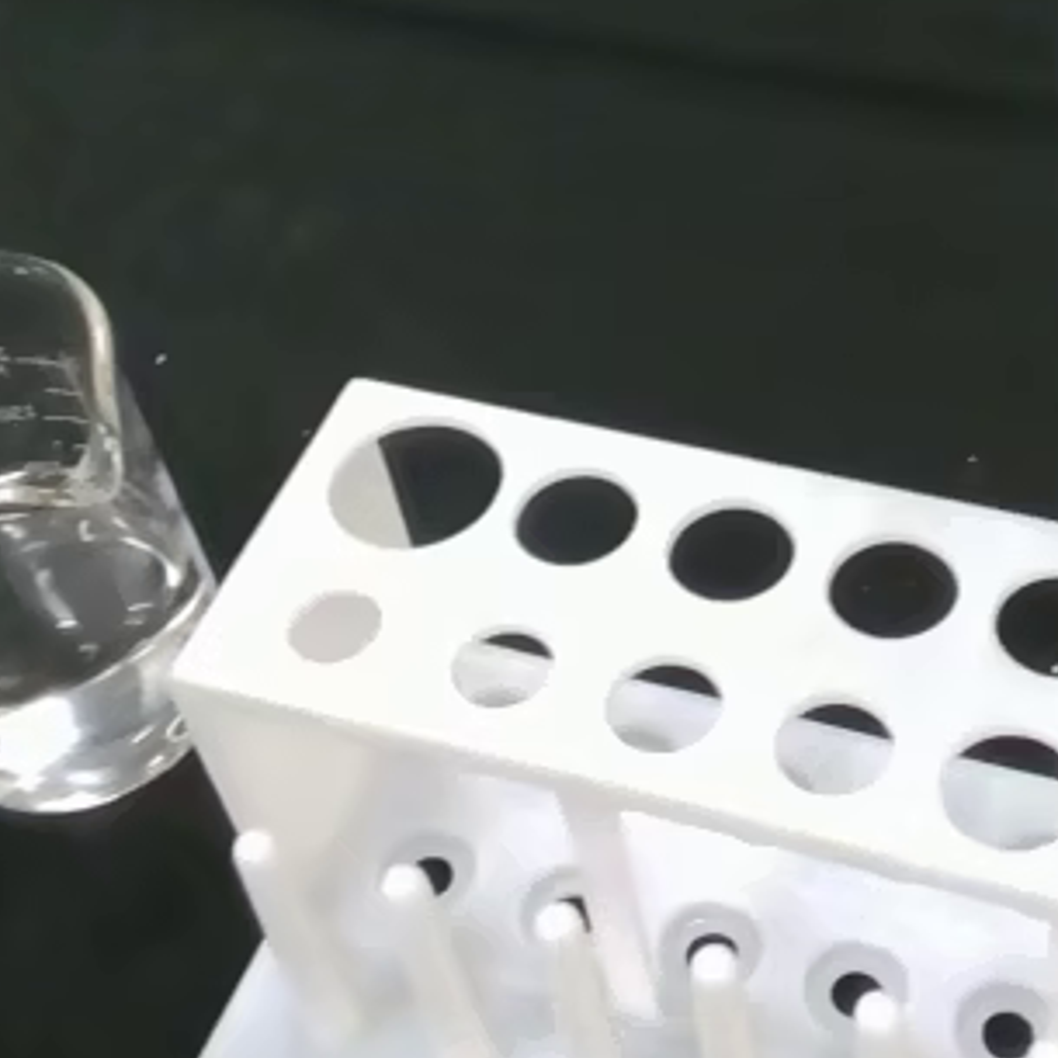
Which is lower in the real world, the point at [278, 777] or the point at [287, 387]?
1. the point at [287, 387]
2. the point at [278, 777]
1
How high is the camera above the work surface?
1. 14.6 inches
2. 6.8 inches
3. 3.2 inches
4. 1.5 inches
1
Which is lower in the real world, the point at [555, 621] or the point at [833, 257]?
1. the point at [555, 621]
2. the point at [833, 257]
2
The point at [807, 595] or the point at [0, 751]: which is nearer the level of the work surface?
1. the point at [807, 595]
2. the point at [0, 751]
2
